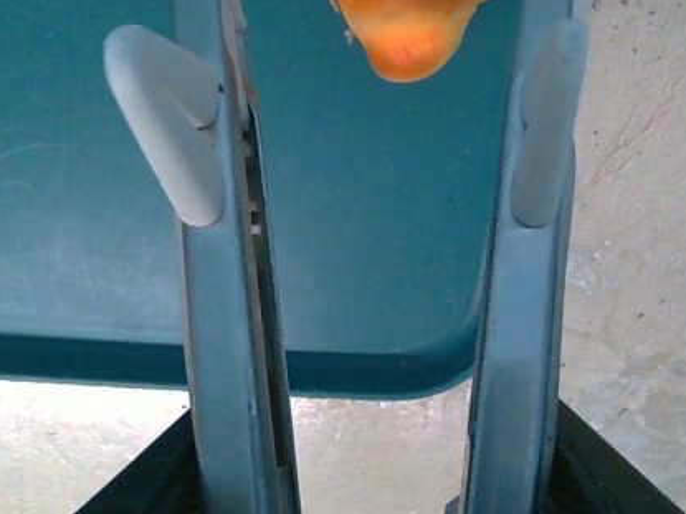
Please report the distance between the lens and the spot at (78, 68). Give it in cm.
18.0
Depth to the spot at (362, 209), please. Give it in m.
0.198
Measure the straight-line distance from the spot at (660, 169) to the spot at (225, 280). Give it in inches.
6.8
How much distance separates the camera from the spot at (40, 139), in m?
0.188
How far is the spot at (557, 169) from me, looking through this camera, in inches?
2.8
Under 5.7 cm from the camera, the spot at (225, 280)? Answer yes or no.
No
